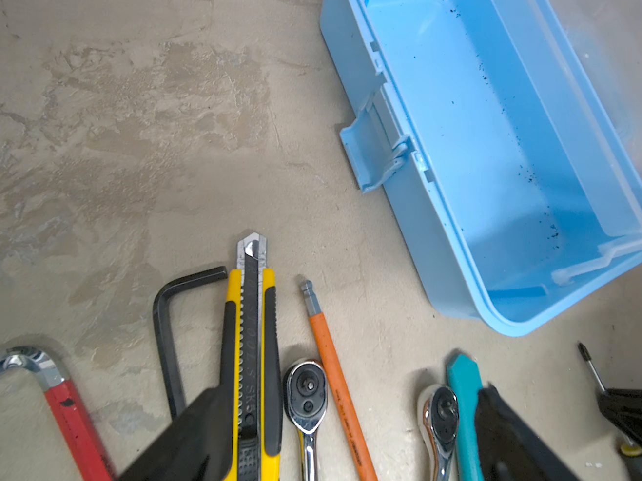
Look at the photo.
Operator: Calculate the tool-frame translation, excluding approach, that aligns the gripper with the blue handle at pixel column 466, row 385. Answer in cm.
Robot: right: 8.3 cm, then down: 10.8 cm
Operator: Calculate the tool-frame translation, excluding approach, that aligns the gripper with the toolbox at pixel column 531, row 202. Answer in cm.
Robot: right: 16.3 cm, then down: 2.7 cm
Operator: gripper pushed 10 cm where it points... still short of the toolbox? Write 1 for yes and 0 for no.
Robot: 1
